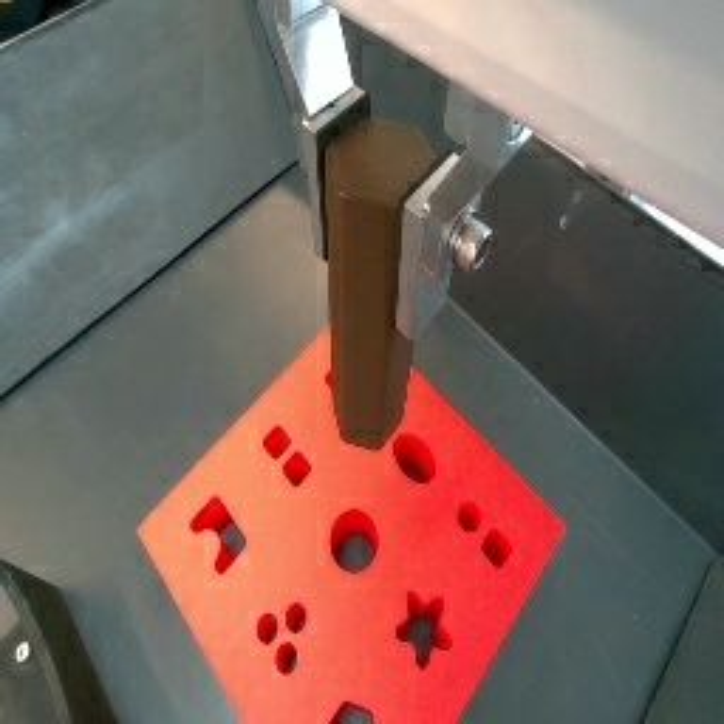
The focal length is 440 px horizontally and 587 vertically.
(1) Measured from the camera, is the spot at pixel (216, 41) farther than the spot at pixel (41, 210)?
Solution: yep
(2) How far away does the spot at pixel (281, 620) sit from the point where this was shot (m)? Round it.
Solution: 0.30
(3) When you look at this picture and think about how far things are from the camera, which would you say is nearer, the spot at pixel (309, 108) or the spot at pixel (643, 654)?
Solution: spot at pixel (309, 108)
